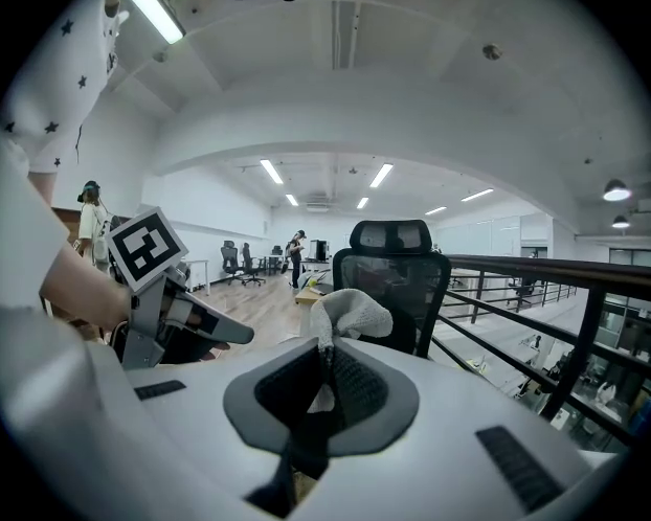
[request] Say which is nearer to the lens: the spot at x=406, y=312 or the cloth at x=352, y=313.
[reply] cloth at x=352, y=313
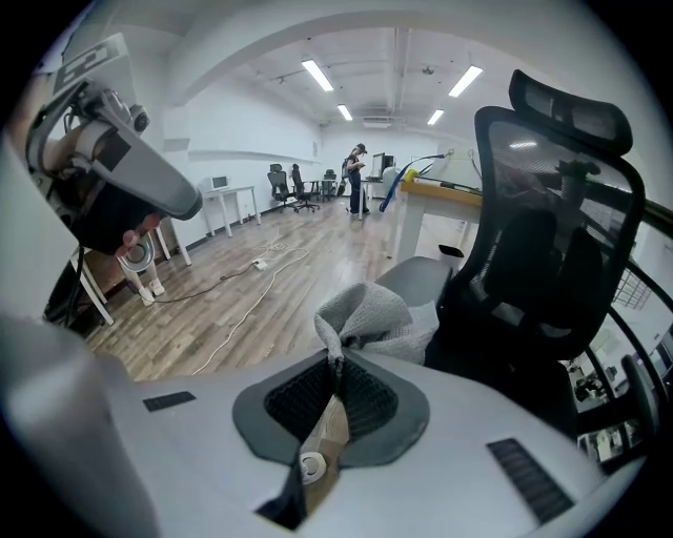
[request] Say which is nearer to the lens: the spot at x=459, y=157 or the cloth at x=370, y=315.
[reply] cloth at x=370, y=315
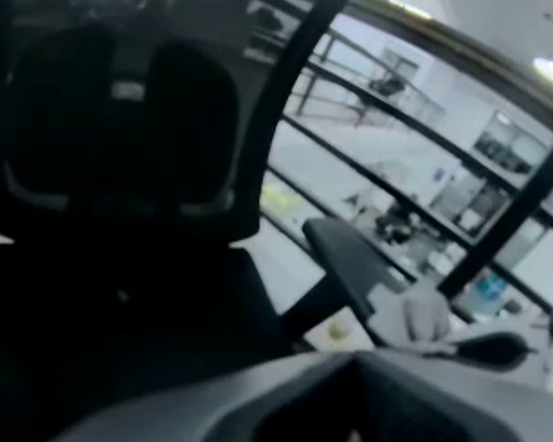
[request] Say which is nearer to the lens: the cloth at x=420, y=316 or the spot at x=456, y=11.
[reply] cloth at x=420, y=316
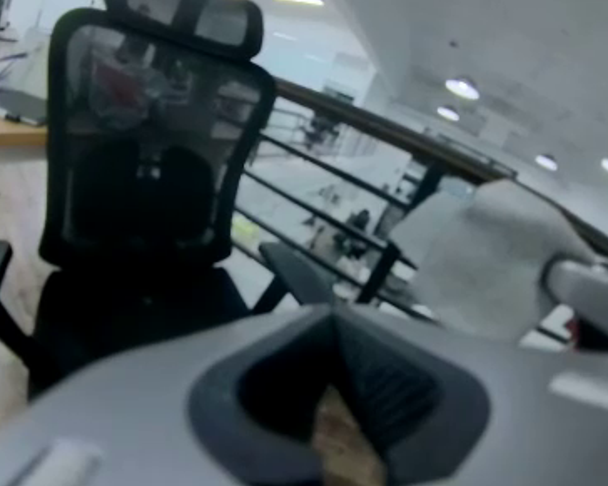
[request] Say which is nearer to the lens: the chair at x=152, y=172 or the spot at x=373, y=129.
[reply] chair at x=152, y=172
